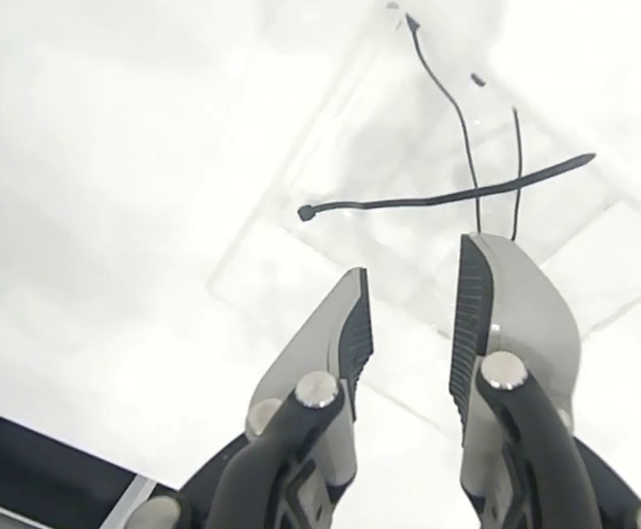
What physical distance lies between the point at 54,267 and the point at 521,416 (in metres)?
0.197

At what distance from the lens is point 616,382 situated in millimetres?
165

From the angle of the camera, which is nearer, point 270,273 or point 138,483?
point 270,273

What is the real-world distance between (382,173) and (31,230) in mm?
141

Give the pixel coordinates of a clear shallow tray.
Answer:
[620, 233]

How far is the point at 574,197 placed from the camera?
0.433 ft

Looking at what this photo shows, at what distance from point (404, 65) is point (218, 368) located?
0.157 metres

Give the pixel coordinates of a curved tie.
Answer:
(446,88)

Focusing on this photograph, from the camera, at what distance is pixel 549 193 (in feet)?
0.439

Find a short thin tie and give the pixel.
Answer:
[518,160]

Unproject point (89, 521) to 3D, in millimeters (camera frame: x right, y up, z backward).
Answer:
(-287, -335, -667)

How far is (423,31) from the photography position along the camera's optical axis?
0.121 meters

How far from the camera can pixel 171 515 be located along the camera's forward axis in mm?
75

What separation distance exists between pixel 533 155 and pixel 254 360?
0.481 ft

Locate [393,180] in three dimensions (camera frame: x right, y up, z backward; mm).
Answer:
(25, 27, -147)

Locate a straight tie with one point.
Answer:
(430, 200)

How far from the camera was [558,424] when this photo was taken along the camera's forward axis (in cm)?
7.2

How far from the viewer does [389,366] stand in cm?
19.5

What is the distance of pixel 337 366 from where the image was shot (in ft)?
0.317

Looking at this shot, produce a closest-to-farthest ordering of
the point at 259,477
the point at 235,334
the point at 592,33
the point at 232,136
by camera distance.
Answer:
the point at 259,477, the point at 592,33, the point at 232,136, the point at 235,334

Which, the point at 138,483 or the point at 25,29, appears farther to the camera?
the point at 138,483
